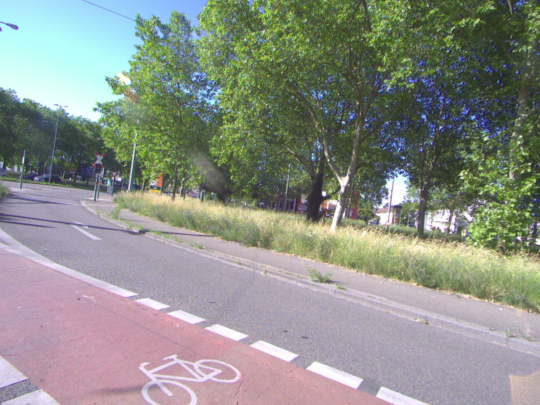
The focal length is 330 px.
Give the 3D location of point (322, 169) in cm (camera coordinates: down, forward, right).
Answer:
(-291, 3115, 495)

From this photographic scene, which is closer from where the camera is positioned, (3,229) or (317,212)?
(3,229)

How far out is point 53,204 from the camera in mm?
21090

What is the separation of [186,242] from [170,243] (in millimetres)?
532

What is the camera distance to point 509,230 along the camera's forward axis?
11675mm

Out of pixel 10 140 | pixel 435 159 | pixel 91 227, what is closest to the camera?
pixel 91 227

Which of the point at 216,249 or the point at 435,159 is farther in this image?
the point at 435,159

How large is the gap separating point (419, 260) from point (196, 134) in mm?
21050

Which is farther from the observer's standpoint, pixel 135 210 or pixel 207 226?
pixel 135 210

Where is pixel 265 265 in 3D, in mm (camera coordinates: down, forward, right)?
(1600, 8681, -103)

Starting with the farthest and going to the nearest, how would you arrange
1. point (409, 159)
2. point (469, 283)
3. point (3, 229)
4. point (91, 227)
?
point (409, 159)
point (91, 227)
point (3, 229)
point (469, 283)

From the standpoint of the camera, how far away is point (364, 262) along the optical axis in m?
9.13

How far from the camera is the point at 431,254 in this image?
8.49 m

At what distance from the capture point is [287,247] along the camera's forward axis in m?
11.1

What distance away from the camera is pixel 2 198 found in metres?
19.8

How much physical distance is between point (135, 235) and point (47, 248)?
4.98 m

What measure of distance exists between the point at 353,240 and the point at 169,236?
6.38 meters

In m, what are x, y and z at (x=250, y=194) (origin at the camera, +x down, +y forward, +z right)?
(-0.64, 27.94, -1.58)

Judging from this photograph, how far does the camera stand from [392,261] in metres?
8.83

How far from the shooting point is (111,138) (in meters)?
42.0

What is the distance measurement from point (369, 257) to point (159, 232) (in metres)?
7.63

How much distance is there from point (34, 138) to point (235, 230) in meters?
77.8

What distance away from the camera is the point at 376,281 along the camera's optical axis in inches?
315
